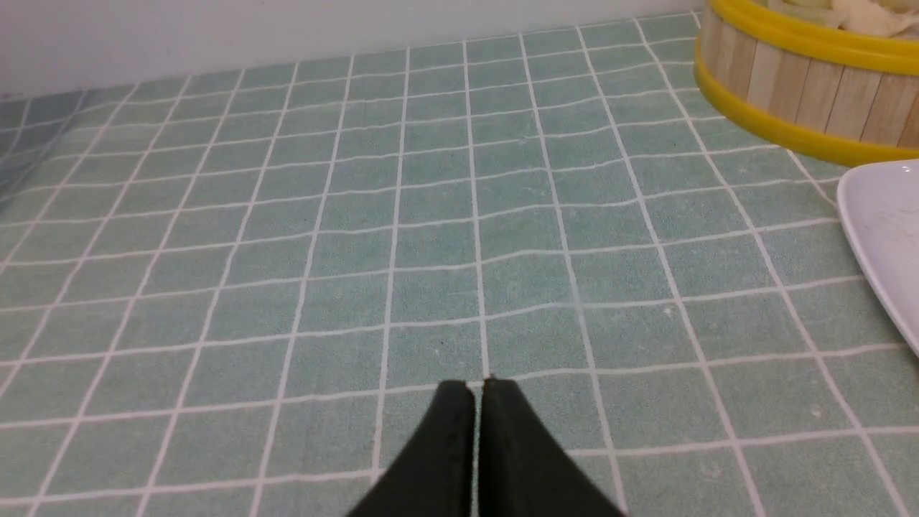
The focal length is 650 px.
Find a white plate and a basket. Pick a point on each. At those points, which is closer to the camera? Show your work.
White plate: pixel (879, 187), depth ≈ 32.5 cm
Basket: pixel (815, 85), depth ≈ 36.0 cm
Comparison: 32.5 < 36.0
Closer: white plate
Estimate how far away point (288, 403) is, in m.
0.290
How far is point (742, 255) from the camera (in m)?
0.328
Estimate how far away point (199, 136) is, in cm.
47.3
